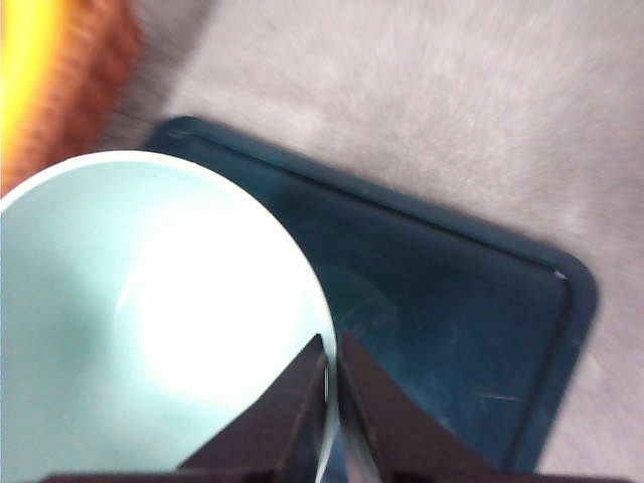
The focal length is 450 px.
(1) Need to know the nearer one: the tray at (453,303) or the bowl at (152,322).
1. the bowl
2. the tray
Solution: 1
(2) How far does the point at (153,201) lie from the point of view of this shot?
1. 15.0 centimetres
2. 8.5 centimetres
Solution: 1
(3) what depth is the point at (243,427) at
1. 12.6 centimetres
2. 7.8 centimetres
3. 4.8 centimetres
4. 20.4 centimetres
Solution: 2
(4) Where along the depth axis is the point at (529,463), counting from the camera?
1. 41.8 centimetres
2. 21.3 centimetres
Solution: 2
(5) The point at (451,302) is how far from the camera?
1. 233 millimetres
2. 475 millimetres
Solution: 1
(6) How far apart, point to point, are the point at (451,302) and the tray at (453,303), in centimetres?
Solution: 0.1 centimetres
